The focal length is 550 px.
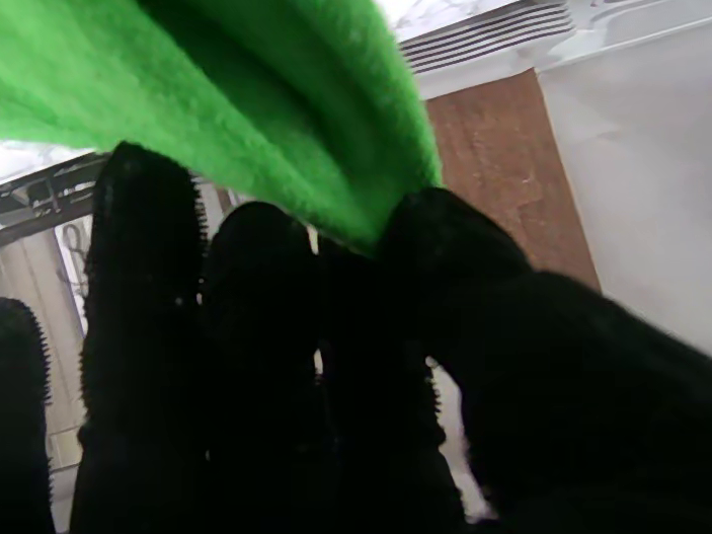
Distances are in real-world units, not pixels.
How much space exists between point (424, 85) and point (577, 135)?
16.3 cm

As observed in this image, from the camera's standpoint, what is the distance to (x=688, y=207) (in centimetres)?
60.3

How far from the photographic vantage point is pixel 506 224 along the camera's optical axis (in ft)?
1.854

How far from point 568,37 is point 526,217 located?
0.602 feet

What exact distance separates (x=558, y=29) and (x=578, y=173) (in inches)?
5.61

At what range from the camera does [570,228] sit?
1.894 ft

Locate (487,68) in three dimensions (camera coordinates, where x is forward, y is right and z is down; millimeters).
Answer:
(561, 126, -195)

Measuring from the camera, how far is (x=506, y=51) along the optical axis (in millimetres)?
563

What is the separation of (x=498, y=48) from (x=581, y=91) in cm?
9.7

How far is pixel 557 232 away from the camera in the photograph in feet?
1.886

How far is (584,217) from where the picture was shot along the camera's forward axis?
58.3 centimetres

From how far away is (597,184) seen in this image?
23.07 inches

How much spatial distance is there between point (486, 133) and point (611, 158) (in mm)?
130

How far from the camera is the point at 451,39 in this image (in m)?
0.545

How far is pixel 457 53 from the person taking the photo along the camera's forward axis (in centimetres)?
55.0

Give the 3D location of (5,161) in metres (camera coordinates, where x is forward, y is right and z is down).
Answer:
(0.409, -0.283, -0.085)

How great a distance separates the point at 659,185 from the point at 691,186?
0.033 m

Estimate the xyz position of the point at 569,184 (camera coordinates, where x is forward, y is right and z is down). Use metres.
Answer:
(0.580, 0.207, -0.081)
